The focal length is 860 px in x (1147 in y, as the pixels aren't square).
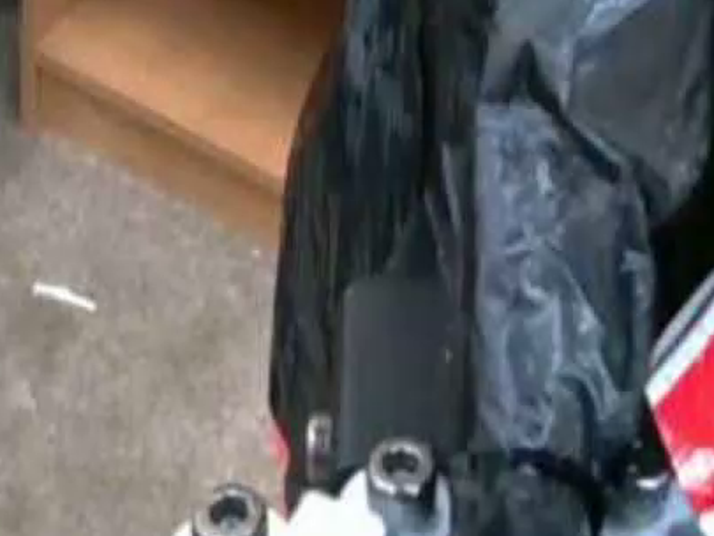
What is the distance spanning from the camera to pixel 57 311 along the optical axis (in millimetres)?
673

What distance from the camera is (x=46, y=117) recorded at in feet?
2.536

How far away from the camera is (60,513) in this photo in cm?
58.3

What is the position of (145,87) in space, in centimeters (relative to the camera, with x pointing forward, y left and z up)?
(74.2, 18.2, 11.7)

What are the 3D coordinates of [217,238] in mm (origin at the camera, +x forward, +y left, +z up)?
(763, 123, 20)

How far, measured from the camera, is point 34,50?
735mm

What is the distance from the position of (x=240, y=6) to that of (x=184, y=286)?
244mm

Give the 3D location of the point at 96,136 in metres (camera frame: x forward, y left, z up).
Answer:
(0.771, 0.232, 0.088)

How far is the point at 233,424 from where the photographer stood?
66.2 centimetres

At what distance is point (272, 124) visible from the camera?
0.760 m

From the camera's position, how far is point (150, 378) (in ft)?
2.176

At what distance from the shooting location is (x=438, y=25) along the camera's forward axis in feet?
0.402

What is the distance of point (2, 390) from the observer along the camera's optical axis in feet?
2.044
